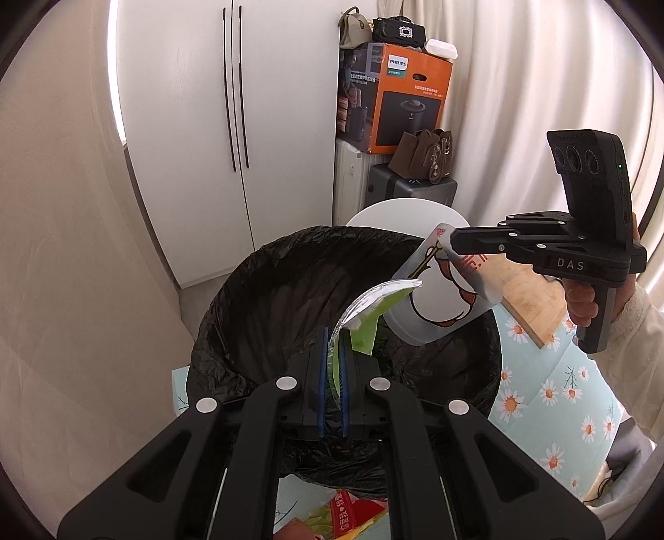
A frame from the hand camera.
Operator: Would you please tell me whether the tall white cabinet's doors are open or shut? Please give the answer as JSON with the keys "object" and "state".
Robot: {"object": "white cabinet doors", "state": "shut"}
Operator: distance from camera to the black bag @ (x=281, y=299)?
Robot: 11.4 in
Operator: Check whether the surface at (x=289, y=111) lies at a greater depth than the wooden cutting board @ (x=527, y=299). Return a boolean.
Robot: true
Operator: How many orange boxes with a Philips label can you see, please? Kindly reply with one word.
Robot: One
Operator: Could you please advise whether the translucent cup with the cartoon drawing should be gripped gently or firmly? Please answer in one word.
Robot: Gently
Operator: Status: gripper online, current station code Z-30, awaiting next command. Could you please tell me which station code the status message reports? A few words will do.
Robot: Station code Z-30
